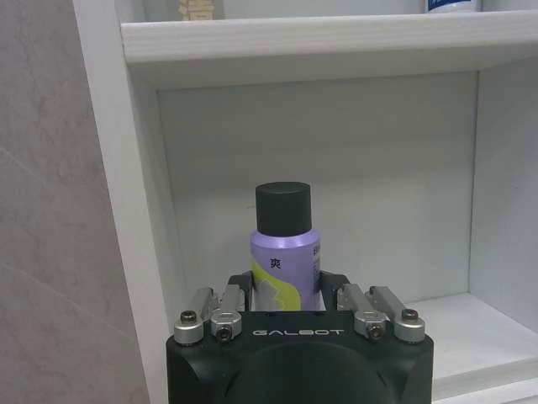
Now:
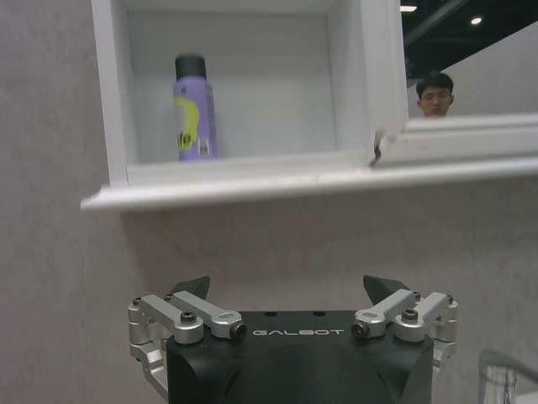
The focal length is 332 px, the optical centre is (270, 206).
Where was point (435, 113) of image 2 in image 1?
out of view
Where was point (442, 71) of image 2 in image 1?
out of view
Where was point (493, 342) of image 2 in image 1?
out of view
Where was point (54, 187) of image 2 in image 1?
[68, 366]
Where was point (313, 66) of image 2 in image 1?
[448, 159]
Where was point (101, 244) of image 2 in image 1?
out of view
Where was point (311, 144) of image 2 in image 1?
[433, 274]
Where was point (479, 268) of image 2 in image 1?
out of view
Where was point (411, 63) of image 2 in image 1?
out of view
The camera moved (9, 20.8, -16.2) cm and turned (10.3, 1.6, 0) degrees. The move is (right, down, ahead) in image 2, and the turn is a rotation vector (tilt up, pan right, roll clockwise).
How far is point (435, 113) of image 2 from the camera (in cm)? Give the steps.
Same point in image 1: out of view, so can't triangulate
Estimated depth ≈ 42.9 cm
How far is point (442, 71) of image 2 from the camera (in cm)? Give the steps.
Same point in image 1: out of view, so can't triangulate
Estimated depth ≈ 42.7 cm
